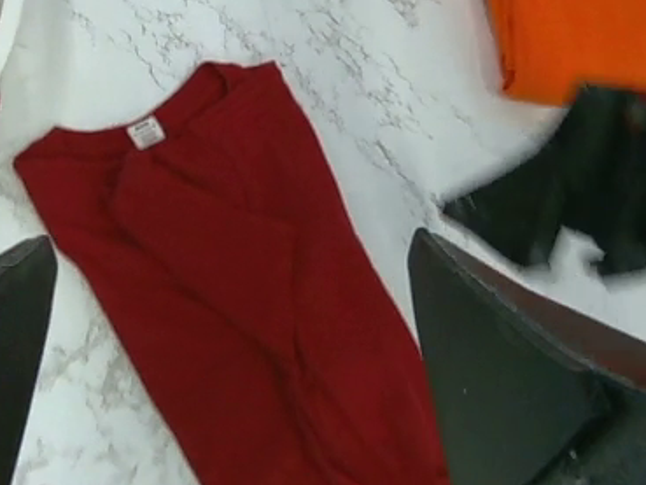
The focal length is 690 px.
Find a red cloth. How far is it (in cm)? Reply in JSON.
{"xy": [216, 247], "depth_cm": 52.0}
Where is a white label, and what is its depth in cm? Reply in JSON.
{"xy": [146, 133], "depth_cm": 55.2}
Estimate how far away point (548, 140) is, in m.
0.324
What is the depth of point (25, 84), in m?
0.548
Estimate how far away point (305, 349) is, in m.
0.507
